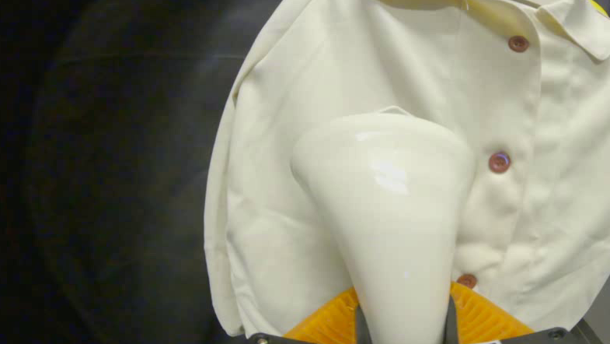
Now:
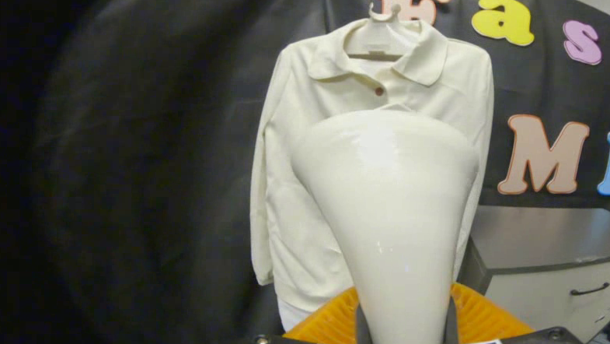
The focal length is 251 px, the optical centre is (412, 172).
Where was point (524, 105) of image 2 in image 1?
hidden
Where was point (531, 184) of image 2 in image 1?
hidden
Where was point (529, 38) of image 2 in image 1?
hidden
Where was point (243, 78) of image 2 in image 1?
[240, 25]
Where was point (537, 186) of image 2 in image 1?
hidden
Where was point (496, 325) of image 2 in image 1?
on the gripper
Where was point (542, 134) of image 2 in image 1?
hidden
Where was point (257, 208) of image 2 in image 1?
[214, 253]
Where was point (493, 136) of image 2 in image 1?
hidden
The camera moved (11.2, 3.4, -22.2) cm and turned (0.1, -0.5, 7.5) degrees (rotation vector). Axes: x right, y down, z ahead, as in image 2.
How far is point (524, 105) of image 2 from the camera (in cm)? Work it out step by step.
Match in image 1: hidden, so can't triangulate
Estimated depth ≈ 74.2 cm
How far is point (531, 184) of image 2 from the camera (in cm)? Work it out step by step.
Match in image 1: hidden, so can't triangulate
Estimated depth ≈ 81.0 cm
